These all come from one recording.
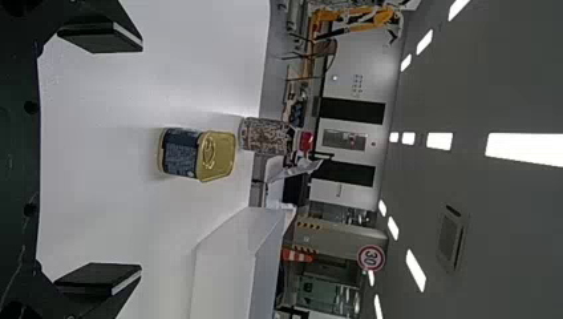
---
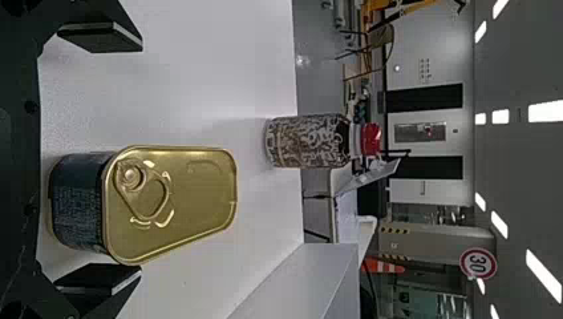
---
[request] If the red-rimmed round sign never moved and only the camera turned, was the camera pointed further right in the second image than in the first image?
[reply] no
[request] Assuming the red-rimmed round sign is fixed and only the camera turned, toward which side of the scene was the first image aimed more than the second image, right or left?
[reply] right
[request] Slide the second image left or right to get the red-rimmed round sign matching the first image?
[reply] left
